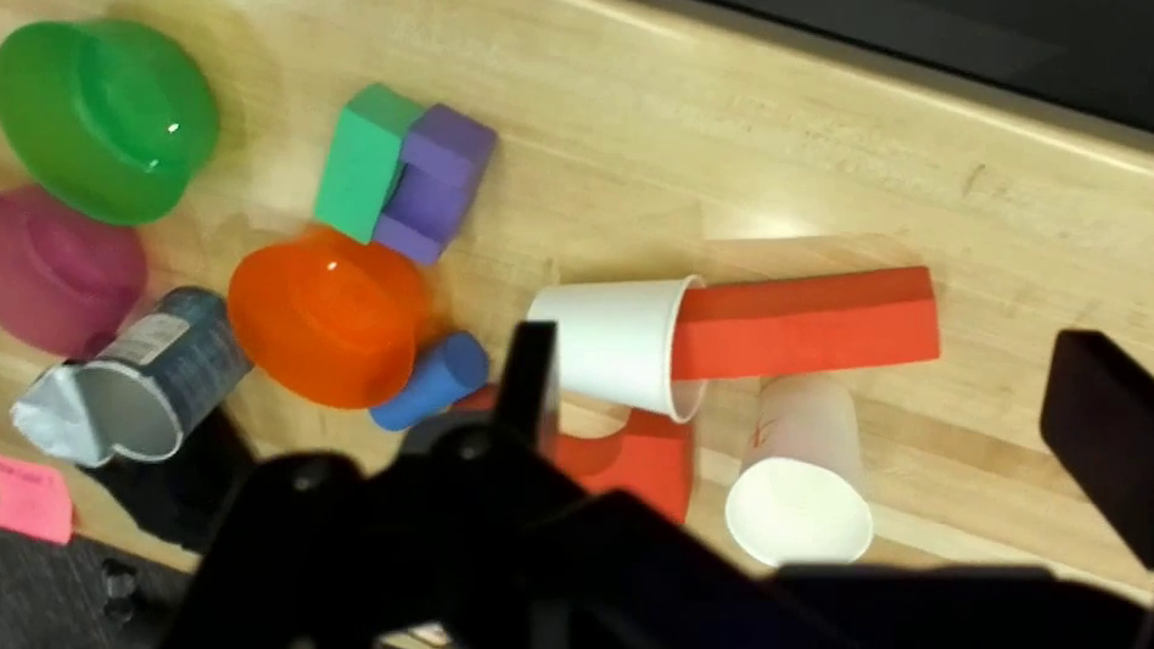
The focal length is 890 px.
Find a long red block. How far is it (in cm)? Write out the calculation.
Position in the image: (833, 323)
Edges: (675, 337), (936, 312)
Apparent size = sqrt((936 - 675)**2 + (337 - 312)**2) = 262 px
Actual size ~ 13.4 cm
Depth = focal length * actual size / apparent size = 890 * 13.4 / 262 = 45.5 cm
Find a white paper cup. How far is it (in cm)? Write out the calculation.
Position in the image: (801, 520)
Edges: (740, 473), (861, 466)
Apparent size = sqrt((861 - 740)**2 + (473 - 466)**2) = 121 px
Actual size ~ 6.2 cm
Depth = focal length * actual size / apparent size = 890 * 6.2 / 121 = 45.6 cm
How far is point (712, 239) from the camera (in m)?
0.50
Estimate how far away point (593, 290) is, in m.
0.49
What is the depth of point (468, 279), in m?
0.55
